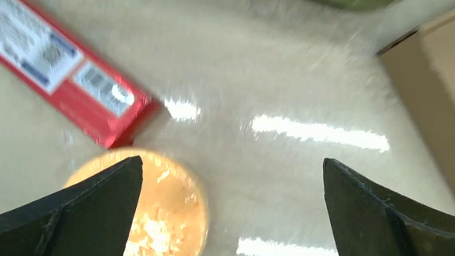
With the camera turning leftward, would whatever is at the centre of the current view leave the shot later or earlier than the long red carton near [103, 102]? Earlier
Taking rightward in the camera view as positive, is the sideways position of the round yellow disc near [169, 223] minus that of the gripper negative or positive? Negative
